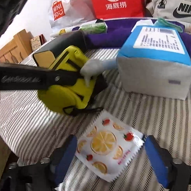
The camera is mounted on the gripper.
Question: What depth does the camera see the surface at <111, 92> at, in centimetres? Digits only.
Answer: 17.5

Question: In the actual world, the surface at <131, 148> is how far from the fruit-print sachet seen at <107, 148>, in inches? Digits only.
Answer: 1.0

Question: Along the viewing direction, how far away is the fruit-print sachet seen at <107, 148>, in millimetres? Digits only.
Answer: 119

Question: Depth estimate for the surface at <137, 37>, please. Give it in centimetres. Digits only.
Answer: 15.6

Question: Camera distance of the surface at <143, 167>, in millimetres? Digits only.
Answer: 94

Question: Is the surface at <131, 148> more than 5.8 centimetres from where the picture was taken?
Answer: Yes.

